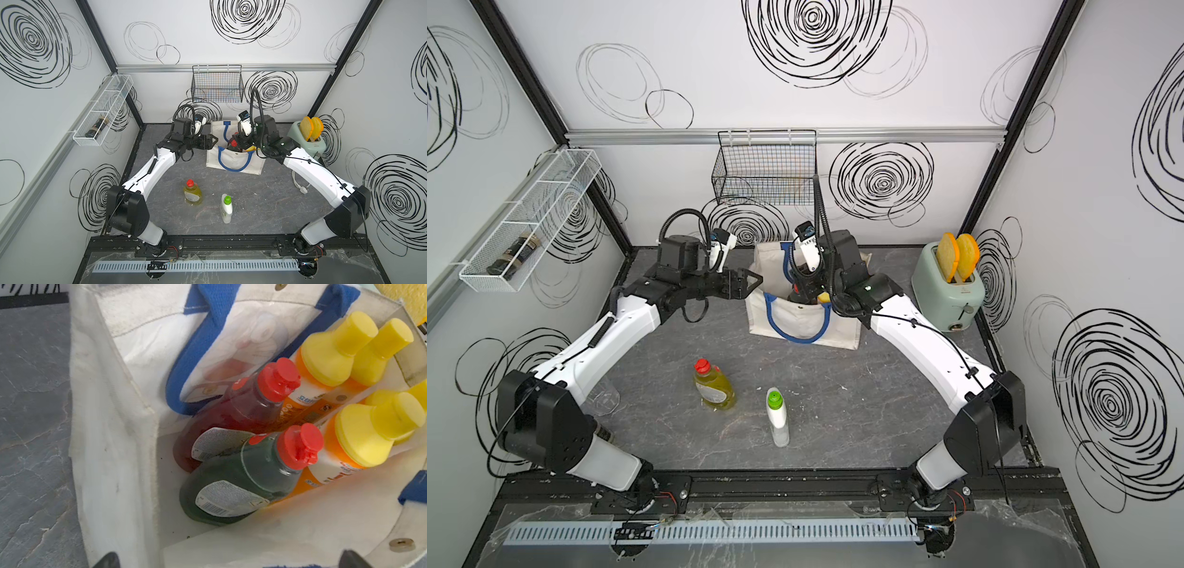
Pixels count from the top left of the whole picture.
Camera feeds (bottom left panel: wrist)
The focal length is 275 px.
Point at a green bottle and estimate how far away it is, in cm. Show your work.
Pixel: (239, 482)
Opposite edges: (240, 446), (267, 504)
Size in pixels = √((267 - 240)² + (504 - 446)²) = 64 px
Physical size ≈ 5.8 cm
Depth = focal length · physical size / size in pixels = 275 · 5.8 / 64 = 24.9 cm
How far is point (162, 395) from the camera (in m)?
0.253
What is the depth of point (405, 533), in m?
0.183
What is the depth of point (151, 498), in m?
0.107
